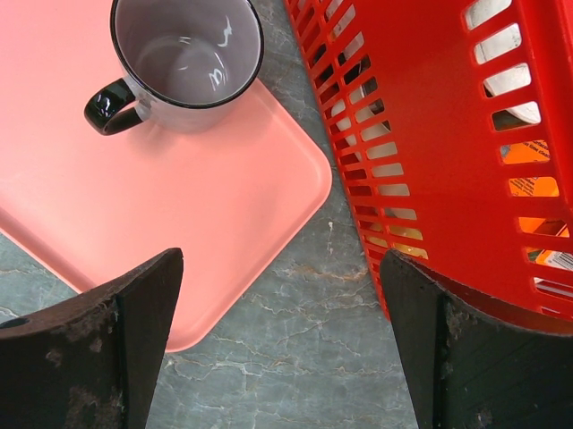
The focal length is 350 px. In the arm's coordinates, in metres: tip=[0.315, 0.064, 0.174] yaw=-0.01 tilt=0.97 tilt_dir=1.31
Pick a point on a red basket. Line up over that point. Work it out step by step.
Red basket: at (444, 174)
Where the gripper would land: (219, 243)
Offset right in the picture ≈ 0.104 m
Offset up in the picture ≈ 0.042 m
Picture right, in the arm's axes = (cos(yaw), sin(yaw)) = (cos(-0.01), sin(-0.01)) = (1.000, -0.010)
Picture up, in the arm's axes = (-sin(yaw), cos(yaw)) = (0.010, 1.000)
Move = offset right * picture right + offset up * picture up = 0.104 * (1.000, -0.010) + 0.042 * (0.010, 1.000) = (0.104, 0.041) m
New position = tip + move = (0.315, 0.064) + (0.104, 0.041) = (0.419, 0.105) m
Distance to move = sqrt(0.104^2 + 0.041^2) = 0.112 m
Already lined up (within 0.02 m)? 0.112 >= 0.02, so no
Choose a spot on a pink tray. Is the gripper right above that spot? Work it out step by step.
Pink tray: at (92, 203)
Where the gripper would land: (219, 243)
Offset right in the picture ≈ -0.097 m
Offset up in the picture ≈ 0.034 m
Picture right, in the arm's axes = (cos(yaw), sin(yaw)) = (cos(-0.01), sin(-0.01)) = (1.000, -0.010)
Picture up, in the arm's axes = (-sin(yaw), cos(yaw)) = (0.010, 1.000)
Move = offset right * picture right + offset up * picture up = -0.097 * (1.000, -0.010) + 0.034 * (0.010, 1.000) = (-0.097, 0.035) m
New position = tip + move = (0.315, 0.064) + (-0.097, 0.035) = (0.218, 0.099) m
Distance to move = sqrt((-0.097)^2 + 0.035^2) = 0.103 m
Lined up (within 0.02 m)? 0.103 >= 0.02, so no
